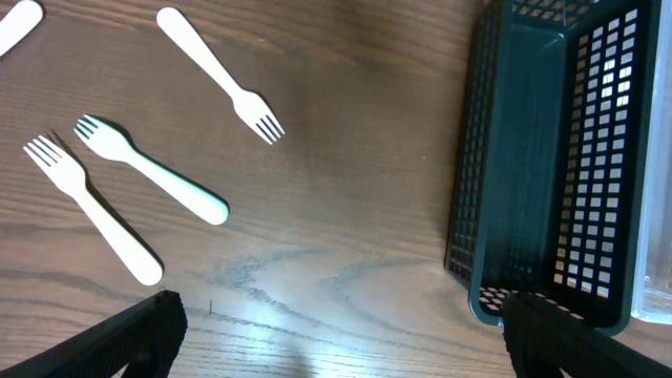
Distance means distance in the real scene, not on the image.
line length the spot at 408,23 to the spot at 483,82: 4 inches
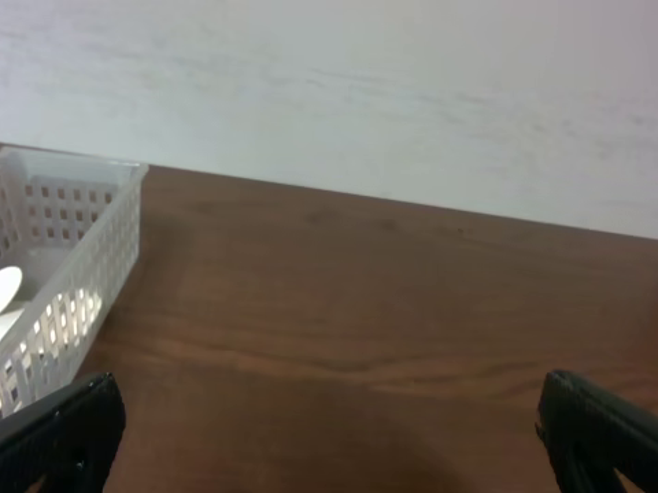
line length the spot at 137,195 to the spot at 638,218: 26 inches
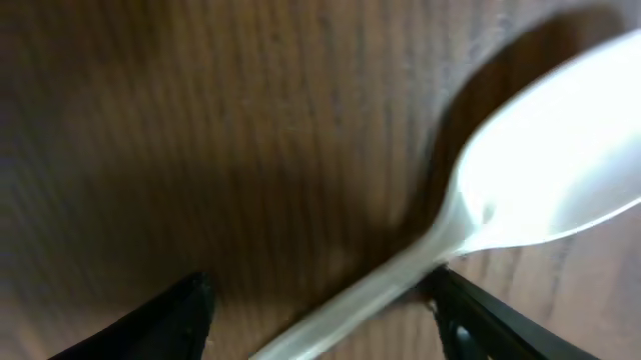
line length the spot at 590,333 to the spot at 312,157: 4 inches
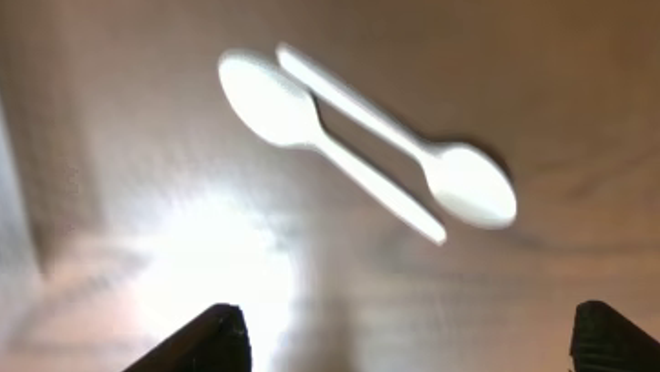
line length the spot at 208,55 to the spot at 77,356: 8 inches
